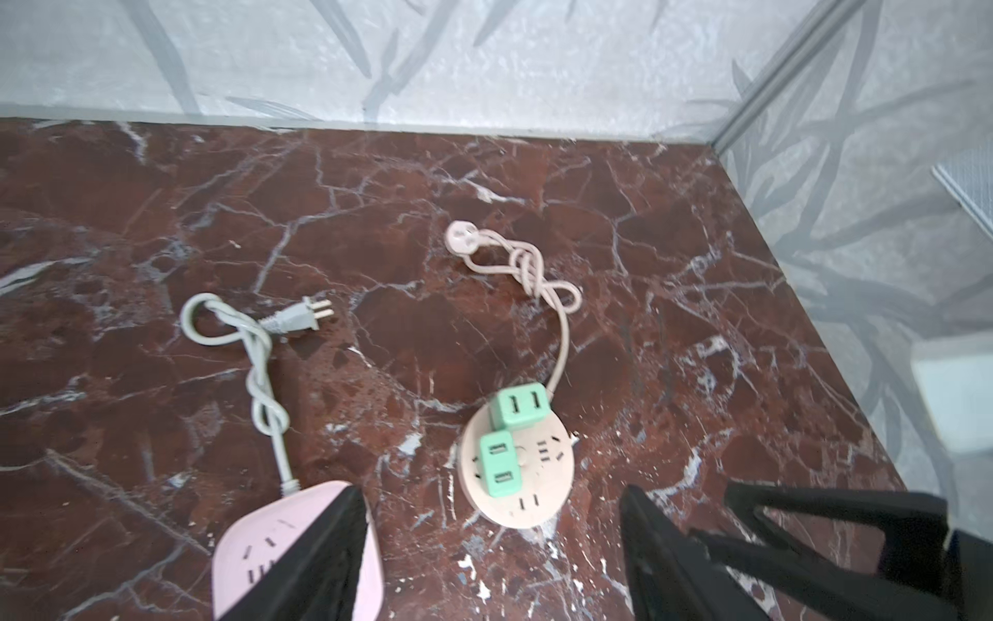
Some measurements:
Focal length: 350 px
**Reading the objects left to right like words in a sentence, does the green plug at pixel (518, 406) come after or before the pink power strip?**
After.

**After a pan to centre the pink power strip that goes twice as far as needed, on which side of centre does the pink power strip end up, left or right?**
Right.

